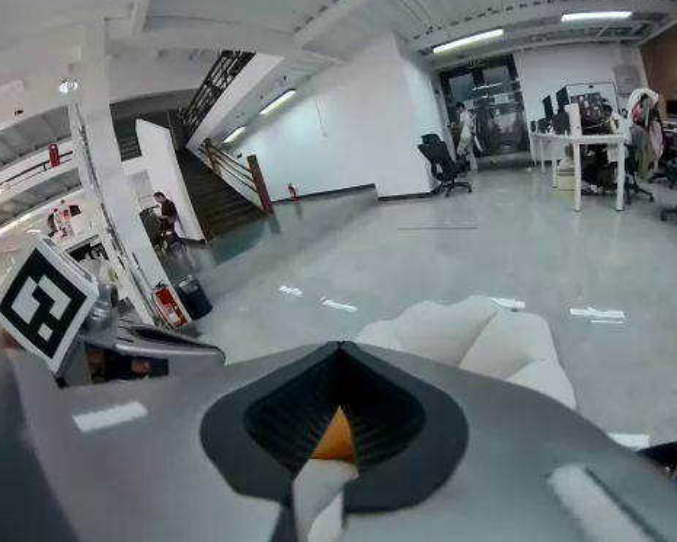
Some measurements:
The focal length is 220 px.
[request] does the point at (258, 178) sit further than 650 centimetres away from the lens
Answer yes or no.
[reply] No.
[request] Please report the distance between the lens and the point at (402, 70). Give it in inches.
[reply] It's 96.4 inches away.
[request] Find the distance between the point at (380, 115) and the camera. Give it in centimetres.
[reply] About 306.8 centimetres from the camera.
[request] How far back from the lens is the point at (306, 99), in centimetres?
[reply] That's 370.6 centimetres.
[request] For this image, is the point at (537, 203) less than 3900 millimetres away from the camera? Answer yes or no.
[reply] Yes.
